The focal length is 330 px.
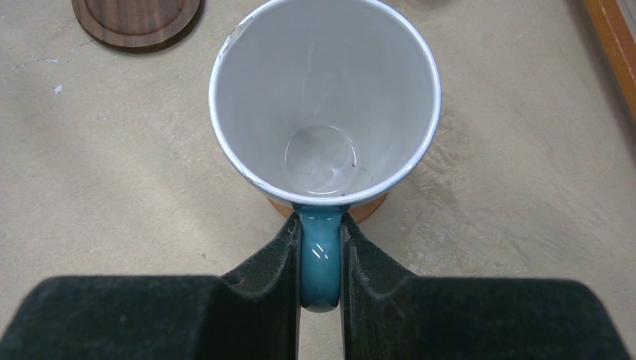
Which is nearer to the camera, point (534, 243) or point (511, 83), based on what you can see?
point (534, 243)

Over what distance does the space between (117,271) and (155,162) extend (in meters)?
0.072

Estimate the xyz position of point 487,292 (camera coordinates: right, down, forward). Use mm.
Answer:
(17, 11, 33)

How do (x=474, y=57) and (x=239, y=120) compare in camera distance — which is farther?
(x=474, y=57)

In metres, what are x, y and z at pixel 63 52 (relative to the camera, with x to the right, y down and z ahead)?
(-0.182, -0.093, 0.224)

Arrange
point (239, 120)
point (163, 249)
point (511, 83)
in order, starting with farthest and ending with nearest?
point (511, 83), point (163, 249), point (239, 120)

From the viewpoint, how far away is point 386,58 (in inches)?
5.19

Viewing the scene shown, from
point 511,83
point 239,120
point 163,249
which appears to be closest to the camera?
point 239,120

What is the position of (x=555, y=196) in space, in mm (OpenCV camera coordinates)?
(164, 8, 228)

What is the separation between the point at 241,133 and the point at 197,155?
10.3 centimetres

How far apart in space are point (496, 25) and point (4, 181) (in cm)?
36.3

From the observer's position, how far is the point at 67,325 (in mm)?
32

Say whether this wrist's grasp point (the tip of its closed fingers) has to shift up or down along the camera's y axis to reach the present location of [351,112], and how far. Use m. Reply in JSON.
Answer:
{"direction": "up", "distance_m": 0.054}

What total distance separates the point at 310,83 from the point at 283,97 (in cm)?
1.4

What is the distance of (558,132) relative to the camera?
0.237 meters

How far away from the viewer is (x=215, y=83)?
0.365 ft

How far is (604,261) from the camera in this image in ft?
0.729

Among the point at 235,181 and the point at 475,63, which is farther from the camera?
the point at 475,63

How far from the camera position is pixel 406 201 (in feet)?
0.725

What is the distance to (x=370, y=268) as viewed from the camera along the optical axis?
0.084 m

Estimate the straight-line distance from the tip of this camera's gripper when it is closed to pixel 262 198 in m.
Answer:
0.076

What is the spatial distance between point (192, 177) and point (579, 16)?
1.048 feet

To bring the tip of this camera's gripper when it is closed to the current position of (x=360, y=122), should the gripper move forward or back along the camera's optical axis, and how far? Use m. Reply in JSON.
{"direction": "forward", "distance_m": 0.023}

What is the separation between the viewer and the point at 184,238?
0.208 meters

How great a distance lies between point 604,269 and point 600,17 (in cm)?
17.9

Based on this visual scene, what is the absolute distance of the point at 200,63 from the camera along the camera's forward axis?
229mm

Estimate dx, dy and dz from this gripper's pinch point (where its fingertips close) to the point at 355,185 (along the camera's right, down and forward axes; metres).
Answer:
(0.020, -0.015, 0.039)
